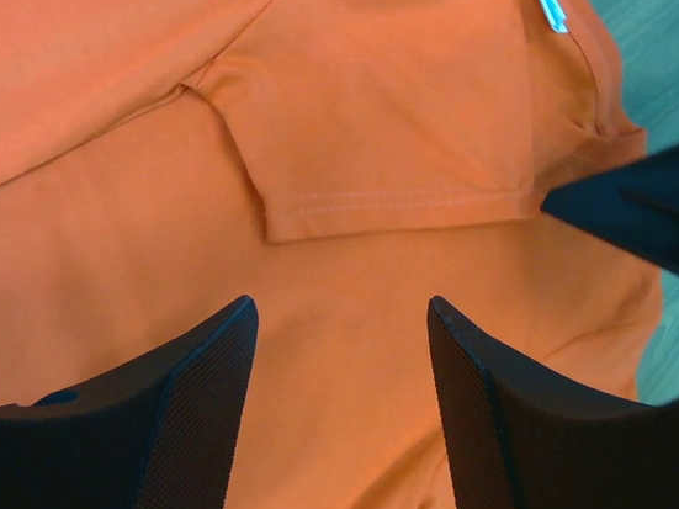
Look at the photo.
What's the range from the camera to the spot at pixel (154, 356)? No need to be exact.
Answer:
roughly 10 cm
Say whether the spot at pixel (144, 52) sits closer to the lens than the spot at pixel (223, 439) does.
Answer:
no
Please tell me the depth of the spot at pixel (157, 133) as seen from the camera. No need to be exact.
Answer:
roughly 20 cm
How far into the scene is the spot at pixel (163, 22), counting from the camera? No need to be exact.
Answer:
roughly 19 cm
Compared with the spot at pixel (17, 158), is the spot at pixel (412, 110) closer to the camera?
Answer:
no
